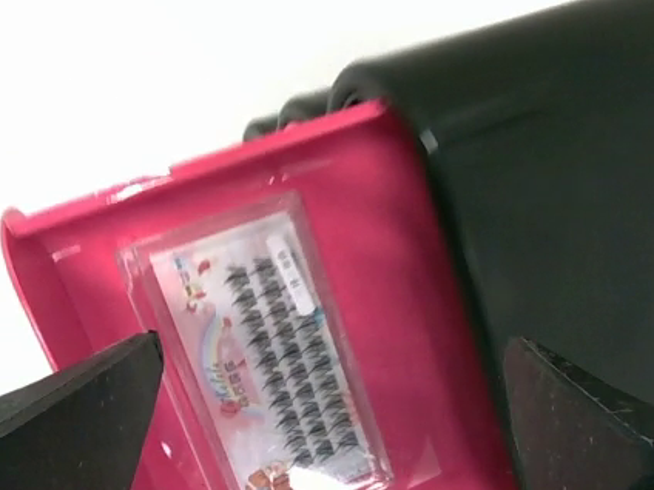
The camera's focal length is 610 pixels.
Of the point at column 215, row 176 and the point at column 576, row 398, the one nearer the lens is the point at column 576, row 398.
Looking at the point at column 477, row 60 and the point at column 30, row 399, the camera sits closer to the point at column 30, row 399.
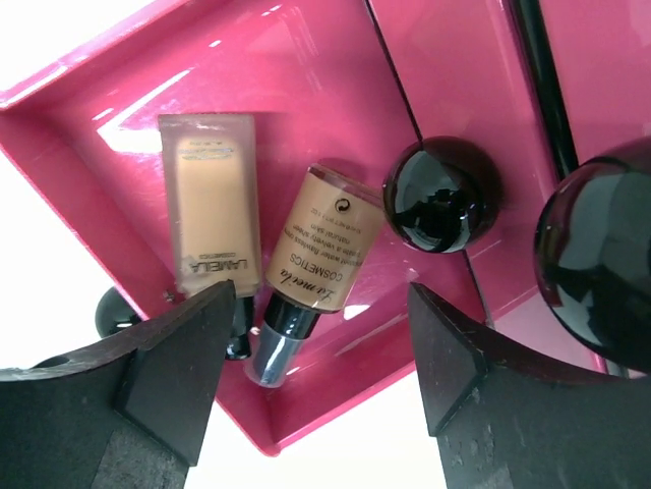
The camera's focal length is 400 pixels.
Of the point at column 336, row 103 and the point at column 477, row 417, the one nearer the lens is the point at column 477, row 417.
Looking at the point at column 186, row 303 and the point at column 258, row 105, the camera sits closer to the point at column 186, row 303.
